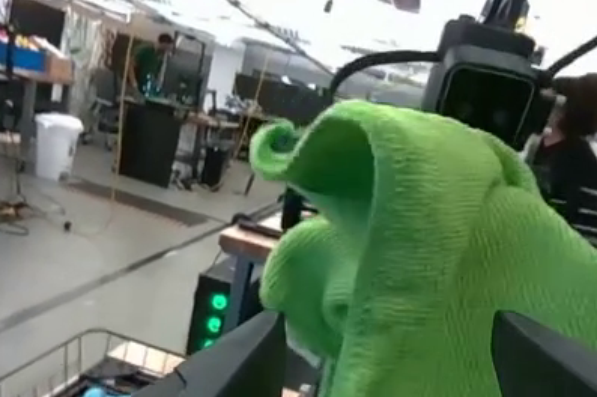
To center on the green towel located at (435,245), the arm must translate right.
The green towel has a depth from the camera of 6 inches.
